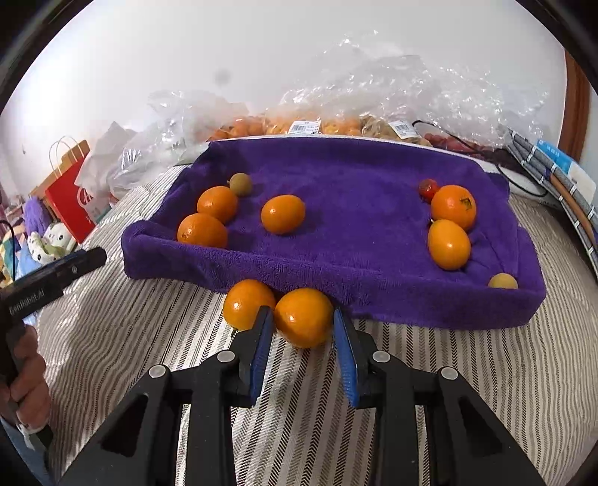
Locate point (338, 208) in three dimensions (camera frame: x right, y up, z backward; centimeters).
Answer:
(3.3, 4.3, -21.1)

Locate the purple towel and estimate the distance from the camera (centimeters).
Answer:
[336,168], 26.3 centimeters

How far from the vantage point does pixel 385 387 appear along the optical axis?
62 millimetres

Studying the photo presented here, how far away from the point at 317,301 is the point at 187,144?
31.0 cm

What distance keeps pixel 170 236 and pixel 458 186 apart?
0.841 ft

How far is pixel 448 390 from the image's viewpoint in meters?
0.055

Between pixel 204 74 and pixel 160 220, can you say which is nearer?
pixel 160 220

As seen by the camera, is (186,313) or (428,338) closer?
(428,338)

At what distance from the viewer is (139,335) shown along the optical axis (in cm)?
13.9

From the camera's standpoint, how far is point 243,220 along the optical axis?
0.695 feet

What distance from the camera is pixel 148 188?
12.67 inches

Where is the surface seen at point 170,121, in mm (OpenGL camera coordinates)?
(-208, 208, -273)

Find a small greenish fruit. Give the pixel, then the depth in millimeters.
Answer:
(239,184), 227 millimeters

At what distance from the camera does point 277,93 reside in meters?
0.369

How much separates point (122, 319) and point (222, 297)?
0.102m

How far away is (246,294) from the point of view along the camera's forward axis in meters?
0.127

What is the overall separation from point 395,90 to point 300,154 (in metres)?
0.224

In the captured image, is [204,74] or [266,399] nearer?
[266,399]

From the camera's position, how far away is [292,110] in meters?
0.358
